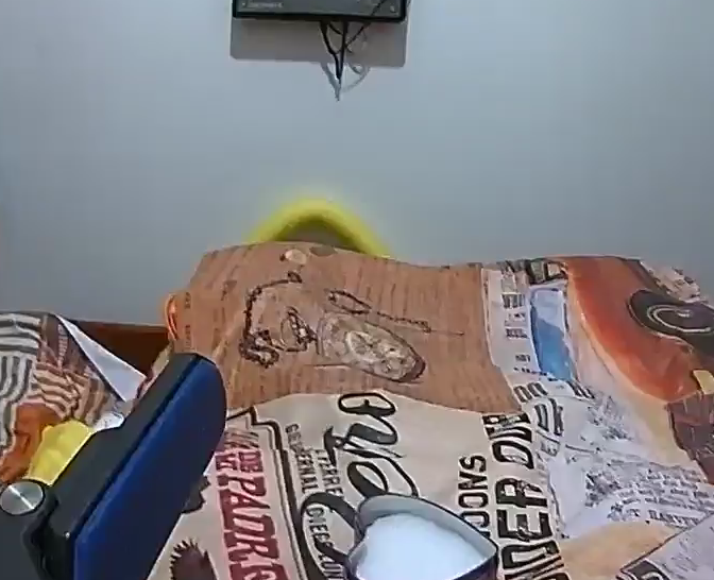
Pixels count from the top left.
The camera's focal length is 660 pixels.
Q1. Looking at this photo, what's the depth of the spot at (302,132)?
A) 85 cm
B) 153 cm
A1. B

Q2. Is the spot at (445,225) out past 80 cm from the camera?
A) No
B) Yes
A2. B

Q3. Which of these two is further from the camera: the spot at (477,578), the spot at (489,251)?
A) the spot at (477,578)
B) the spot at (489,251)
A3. B

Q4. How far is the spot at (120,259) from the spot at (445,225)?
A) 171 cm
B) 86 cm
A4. B

